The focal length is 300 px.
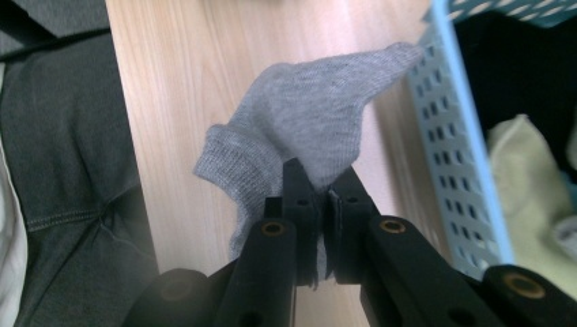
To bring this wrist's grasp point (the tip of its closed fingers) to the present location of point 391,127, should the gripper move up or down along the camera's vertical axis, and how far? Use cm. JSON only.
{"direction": "up", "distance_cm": 3.3}

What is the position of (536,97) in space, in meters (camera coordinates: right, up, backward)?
(0.167, 0.044, -0.197)

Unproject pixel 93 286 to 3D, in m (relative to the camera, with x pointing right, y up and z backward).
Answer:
(-0.220, -0.139, -0.331)

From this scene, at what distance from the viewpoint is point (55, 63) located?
0.34 metres

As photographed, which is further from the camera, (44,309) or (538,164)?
(44,309)

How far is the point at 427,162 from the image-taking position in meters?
0.21

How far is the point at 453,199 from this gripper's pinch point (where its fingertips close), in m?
0.11

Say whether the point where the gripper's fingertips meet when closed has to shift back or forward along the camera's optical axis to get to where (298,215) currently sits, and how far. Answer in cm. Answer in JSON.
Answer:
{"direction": "back", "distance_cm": 3.4}

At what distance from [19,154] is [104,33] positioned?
0.555ft

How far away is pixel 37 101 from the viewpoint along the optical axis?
327 mm

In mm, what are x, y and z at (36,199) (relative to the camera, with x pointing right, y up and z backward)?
(-280, -40, -326)

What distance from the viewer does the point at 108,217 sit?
0.40 metres

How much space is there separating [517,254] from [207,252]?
21.7 cm

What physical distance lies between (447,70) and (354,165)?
0.295ft

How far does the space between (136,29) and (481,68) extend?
26.2 centimetres

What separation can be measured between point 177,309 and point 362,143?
7.28 inches

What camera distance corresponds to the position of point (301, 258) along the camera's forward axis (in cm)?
8.0

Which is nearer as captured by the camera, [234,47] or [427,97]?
[427,97]

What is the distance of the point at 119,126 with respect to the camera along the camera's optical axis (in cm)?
33.7

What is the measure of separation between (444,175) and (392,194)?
4.0 centimetres

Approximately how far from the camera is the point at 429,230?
20.9cm

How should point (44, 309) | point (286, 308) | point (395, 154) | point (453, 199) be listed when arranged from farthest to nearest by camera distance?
point (44, 309) > point (395, 154) > point (453, 199) > point (286, 308)

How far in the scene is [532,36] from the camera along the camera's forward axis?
197 millimetres

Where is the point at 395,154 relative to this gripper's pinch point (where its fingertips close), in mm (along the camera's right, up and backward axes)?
(69, 13, -101)

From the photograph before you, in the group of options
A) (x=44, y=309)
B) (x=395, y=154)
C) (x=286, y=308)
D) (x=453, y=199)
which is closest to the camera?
(x=286, y=308)

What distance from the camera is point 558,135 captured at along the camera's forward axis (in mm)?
194

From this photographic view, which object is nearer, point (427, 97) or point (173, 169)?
point (427, 97)
